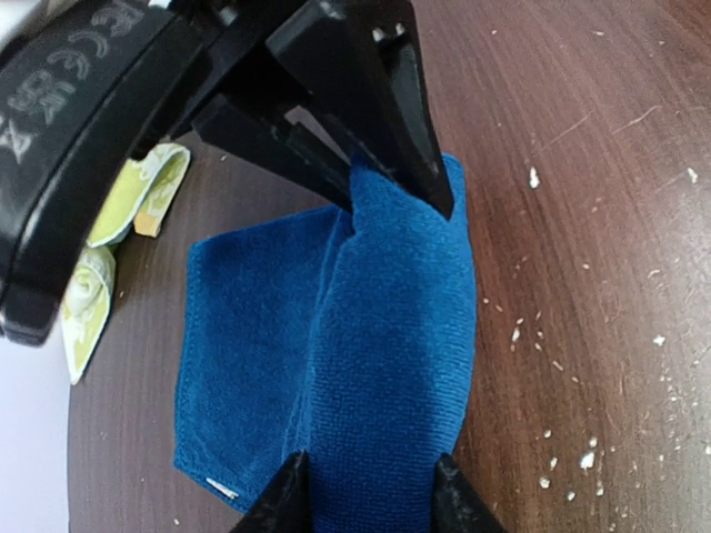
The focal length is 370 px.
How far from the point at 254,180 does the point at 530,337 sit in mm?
195

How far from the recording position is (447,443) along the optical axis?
8.4cm

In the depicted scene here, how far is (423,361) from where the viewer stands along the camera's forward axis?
88 millimetres

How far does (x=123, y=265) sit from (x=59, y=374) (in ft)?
0.622

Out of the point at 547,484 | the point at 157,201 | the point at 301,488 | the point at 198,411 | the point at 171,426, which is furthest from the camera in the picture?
the point at 157,201

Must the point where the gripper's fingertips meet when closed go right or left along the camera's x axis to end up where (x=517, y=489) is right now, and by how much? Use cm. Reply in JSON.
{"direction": "right", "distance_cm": 4.9}

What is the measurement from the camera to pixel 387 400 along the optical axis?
8.5 centimetres

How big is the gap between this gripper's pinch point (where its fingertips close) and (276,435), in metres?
0.075

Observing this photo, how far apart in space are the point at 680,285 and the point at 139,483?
0.332 m

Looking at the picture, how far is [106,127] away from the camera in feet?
0.107

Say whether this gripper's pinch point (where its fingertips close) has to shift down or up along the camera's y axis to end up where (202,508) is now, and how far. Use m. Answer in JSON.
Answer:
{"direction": "down", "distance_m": 0.079}

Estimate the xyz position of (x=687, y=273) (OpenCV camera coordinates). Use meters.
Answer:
(0.106, -0.001, 0.092)

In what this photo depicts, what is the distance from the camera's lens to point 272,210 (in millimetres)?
213

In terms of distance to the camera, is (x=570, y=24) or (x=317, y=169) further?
(x=570, y=24)

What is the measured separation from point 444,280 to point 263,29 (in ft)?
0.255

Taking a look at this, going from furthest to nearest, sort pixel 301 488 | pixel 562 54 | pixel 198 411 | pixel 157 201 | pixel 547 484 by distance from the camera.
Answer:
pixel 157 201
pixel 198 411
pixel 562 54
pixel 547 484
pixel 301 488

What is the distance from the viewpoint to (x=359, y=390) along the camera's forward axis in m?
0.087

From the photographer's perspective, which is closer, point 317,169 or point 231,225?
point 317,169

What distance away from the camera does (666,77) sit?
0.109 meters

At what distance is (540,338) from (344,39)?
10.6 cm

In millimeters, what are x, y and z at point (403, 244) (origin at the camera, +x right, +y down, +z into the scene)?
(10, -9, 99)

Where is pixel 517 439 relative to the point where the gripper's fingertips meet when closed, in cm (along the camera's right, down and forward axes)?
(4.9, 0.0, 1.5)

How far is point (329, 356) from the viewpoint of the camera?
9.4 centimetres

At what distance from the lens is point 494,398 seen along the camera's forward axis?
0.117m

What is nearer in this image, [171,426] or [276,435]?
[276,435]

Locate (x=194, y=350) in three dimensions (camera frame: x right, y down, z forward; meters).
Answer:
(-0.098, 0.042, 0.197)

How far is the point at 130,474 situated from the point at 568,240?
32.1 centimetres
